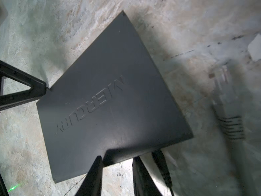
> The black round plug at pixel <159, 161> is on the left or the right of the end effector?
a) left
b) right
b
> Need depth of the black round plug at pixel <159, 161> from the camera.
a) 9.6 cm
b) 22.0 cm
c) 14.5 cm
a
